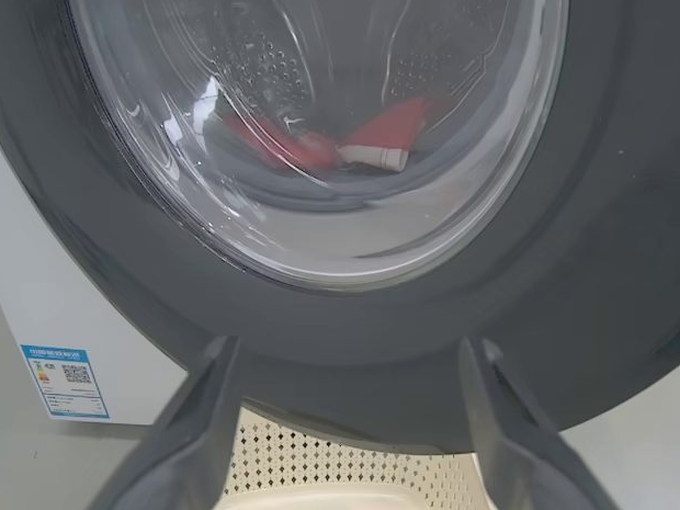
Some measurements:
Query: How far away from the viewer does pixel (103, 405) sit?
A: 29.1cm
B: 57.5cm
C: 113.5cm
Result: B
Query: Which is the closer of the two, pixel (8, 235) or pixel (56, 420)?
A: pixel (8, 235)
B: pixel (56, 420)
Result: A
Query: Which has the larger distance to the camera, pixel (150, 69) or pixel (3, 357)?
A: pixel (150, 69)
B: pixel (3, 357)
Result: B
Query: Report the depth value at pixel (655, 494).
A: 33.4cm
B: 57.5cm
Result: B
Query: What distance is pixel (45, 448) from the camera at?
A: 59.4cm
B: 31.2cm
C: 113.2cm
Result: A
